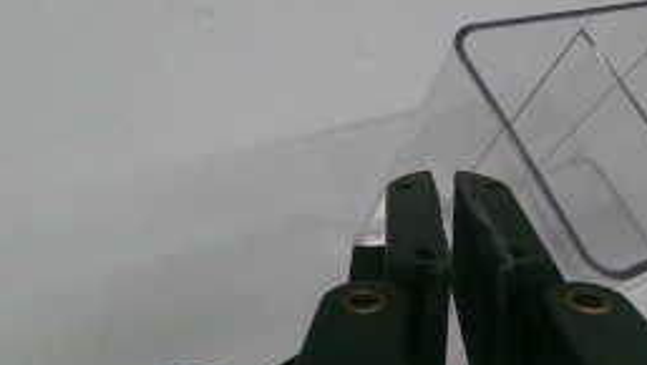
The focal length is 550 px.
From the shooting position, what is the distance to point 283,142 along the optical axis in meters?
0.216

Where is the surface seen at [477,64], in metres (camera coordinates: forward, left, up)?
(0.125, -0.036, 0.028)

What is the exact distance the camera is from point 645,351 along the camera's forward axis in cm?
5.9

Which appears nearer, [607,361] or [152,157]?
[607,361]

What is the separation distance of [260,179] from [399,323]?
142 millimetres

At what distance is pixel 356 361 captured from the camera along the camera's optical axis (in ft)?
0.207

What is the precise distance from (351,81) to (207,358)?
126 mm

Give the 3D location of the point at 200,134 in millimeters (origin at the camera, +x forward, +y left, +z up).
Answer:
(211, 44, 17)

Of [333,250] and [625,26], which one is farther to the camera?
[333,250]

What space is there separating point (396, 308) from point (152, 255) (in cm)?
13.0

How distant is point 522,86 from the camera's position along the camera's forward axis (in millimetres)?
146

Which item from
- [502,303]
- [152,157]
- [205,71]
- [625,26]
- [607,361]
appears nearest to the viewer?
[607,361]

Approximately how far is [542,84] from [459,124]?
0.058 metres

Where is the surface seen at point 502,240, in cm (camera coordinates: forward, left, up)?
(8.3, -2.8, -0.9)

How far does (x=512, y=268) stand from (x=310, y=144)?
0.479ft

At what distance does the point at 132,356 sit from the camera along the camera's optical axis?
16.9 centimetres

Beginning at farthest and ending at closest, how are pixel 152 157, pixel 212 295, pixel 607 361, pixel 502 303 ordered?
pixel 152 157
pixel 212 295
pixel 502 303
pixel 607 361

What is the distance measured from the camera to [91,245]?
7.24 inches

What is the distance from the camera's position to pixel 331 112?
22.7 cm

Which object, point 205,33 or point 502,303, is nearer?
point 502,303

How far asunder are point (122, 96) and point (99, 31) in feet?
0.106

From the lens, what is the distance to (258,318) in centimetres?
18.0

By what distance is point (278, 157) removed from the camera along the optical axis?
212 millimetres
